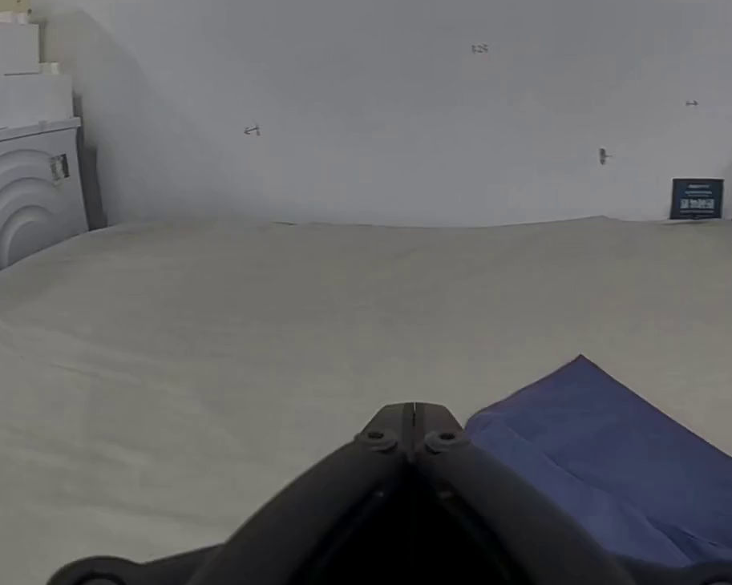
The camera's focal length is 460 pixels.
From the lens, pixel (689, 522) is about 28.9 cm away.
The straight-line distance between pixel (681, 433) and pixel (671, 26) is 110.5 cm.
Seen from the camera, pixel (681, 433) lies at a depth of 37.9 cm.
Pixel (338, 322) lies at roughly 67.7 cm from the camera.
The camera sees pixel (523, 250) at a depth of 92.1 cm.
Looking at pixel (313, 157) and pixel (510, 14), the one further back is pixel (313, 157).
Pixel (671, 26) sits 87.9 cm from the camera.
